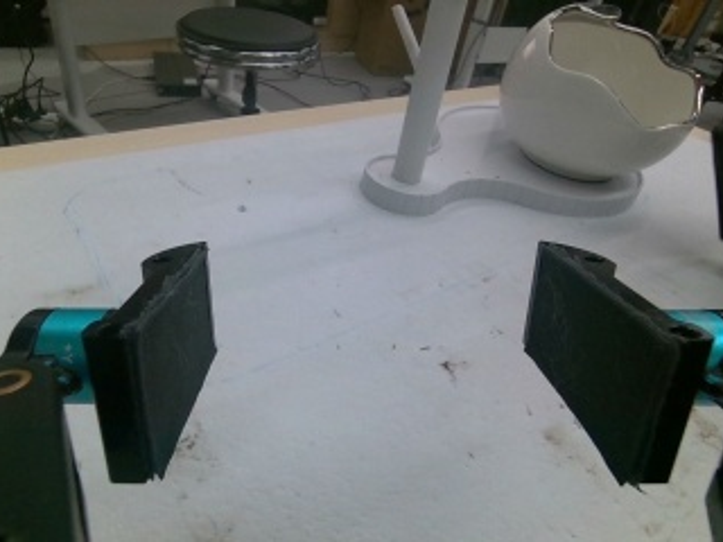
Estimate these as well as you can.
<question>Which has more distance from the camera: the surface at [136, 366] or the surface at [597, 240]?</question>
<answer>Of the surface at [597, 240] and the surface at [136, 366], the camera is farther from the surface at [597, 240].</answer>
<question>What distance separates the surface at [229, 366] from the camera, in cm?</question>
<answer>From the lens, the surface at [229, 366] is about 20.6 centimetres away.</answer>
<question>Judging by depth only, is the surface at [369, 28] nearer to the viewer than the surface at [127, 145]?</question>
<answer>No</answer>
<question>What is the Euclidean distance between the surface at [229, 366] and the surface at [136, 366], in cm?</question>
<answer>The distance separating the surface at [229, 366] and the surface at [136, 366] is roughly 14.2 centimetres.</answer>
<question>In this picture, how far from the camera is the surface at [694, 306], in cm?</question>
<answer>In camera coordinates, the surface at [694, 306] has a depth of 30.4 centimetres.</answer>
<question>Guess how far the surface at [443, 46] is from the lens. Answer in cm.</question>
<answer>The distance from the camera to the surface at [443, 46] is 28.2 centimetres.</answer>
